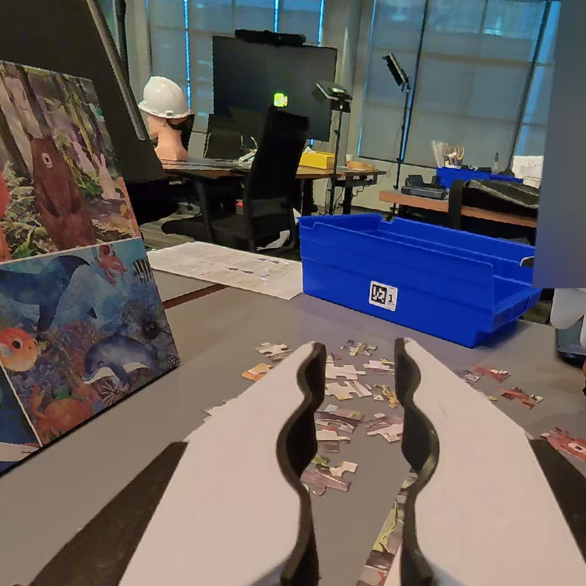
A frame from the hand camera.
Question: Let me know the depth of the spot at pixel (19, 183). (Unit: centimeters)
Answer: 34.3 cm.

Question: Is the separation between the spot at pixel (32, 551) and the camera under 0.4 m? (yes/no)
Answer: Yes.

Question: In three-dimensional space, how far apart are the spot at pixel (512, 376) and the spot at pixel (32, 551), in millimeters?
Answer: 432 mm.

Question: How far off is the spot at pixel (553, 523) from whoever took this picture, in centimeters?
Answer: 6.5 cm.

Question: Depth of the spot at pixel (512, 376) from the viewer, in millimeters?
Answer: 469 mm.

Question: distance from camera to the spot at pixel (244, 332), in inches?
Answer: 21.2 in.

